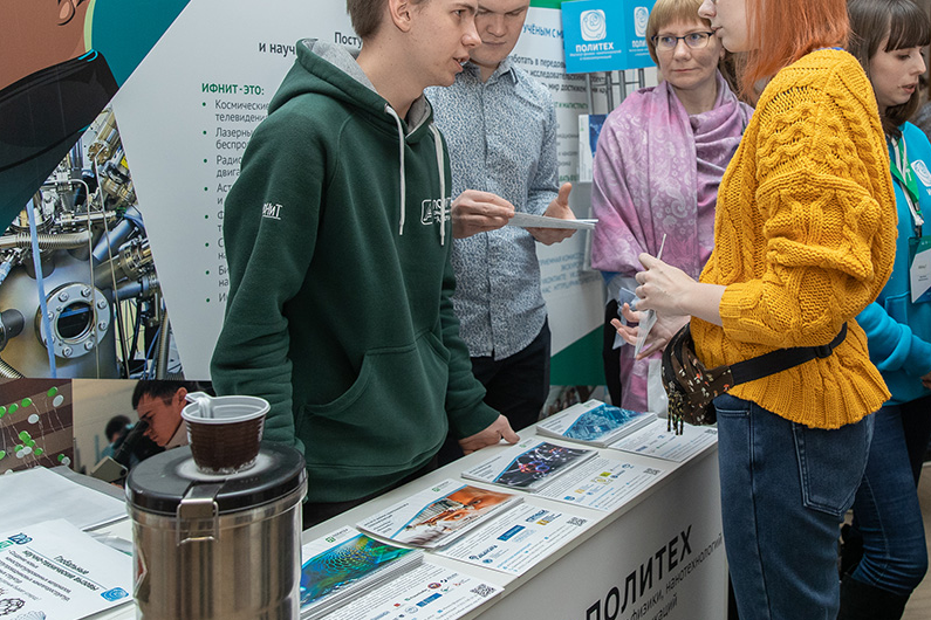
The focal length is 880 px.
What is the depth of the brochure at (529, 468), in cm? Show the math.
Endpoints: (462, 474), (597, 452)
Actual span ≈ 26.2 cm
Span in the image = √((597 − 462)² + (474 − 452)²) = 137 px
Distance from the camera = focal length × actual span ÷ span in the image = 880 × 26.2 ÷ 137 = 168.3 cm
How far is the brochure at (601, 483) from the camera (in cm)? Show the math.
Endpoints: (538, 493), (664, 472)
Actual span ≈ 23.5 cm
Span in the image = √((664 − 538)² + (493 − 472)²) = 128 px
Distance from the camera = focal length × actual span ÷ span in the image = 880 × 23.5 ÷ 128 = 161.6 cm
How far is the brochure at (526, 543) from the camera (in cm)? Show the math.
Endpoints: (439, 554), (594, 519)
Actual span ≈ 24.9 cm
Span in the image = √((594 − 439)² + (554 − 519)²) = 159 px
Distance from the camera = focal length × actual span ÷ span in the image = 880 × 24.9 ÷ 159 = 137.8 cm
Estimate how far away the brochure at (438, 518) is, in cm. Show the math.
Endpoints: (357, 525), (518, 498)
Actual span ≈ 27.0 cm
Span in the image = √((518 − 357)² + (525 − 498)²) = 163 px
Distance from the camera = focal length × actual span ÷ span in the image = 880 × 27.0 ÷ 163 = 145.8 cm
